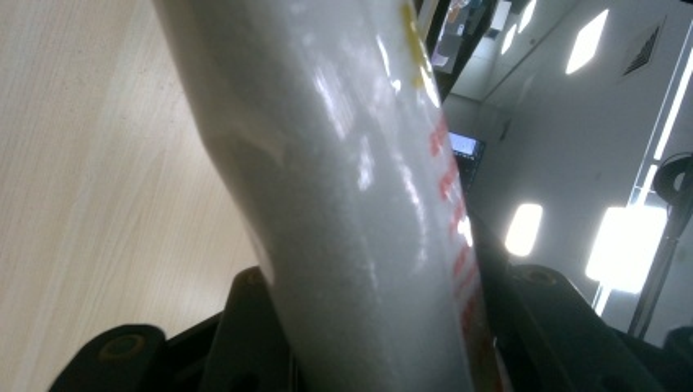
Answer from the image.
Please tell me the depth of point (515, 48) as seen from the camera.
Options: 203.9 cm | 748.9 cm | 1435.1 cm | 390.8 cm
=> 390.8 cm
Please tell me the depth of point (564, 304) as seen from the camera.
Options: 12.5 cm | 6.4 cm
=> 6.4 cm
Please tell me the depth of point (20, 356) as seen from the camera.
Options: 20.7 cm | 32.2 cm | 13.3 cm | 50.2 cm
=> 20.7 cm
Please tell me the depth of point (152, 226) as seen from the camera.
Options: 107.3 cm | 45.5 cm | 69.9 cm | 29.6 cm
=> 29.6 cm
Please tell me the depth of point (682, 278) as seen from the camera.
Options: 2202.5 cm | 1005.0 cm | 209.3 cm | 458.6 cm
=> 209.3 cm
